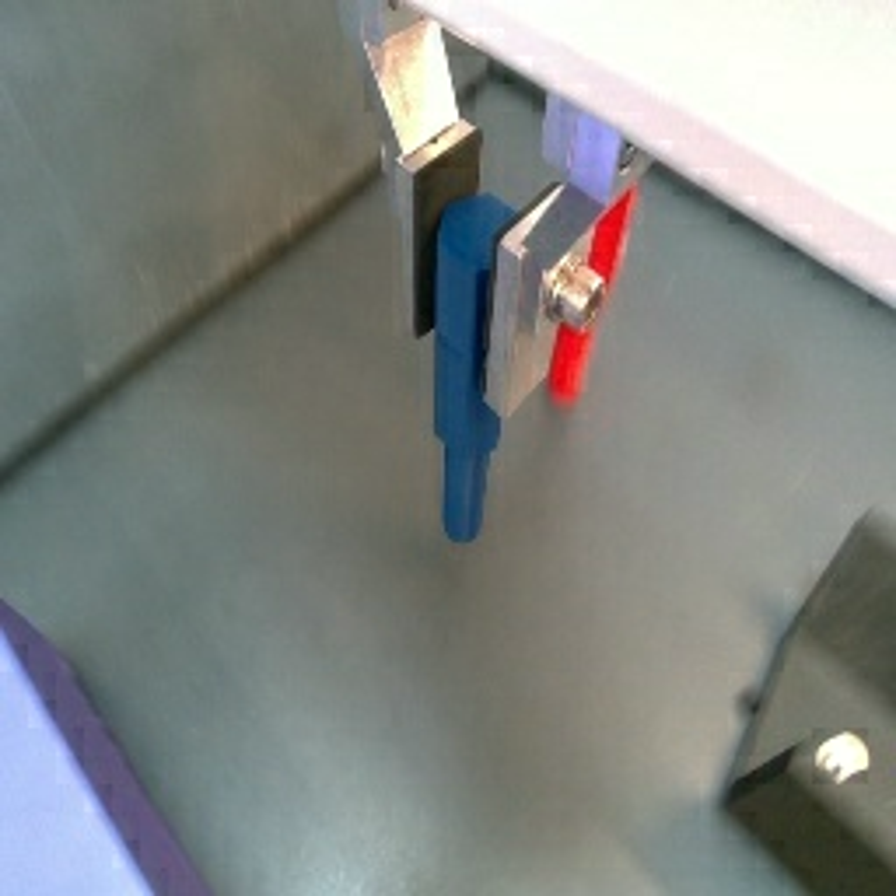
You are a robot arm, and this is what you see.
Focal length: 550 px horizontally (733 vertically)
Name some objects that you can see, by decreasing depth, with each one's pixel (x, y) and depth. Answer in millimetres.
- red stick: [572, 351], 237 mm
- purple box: [75, 817], 128 mm

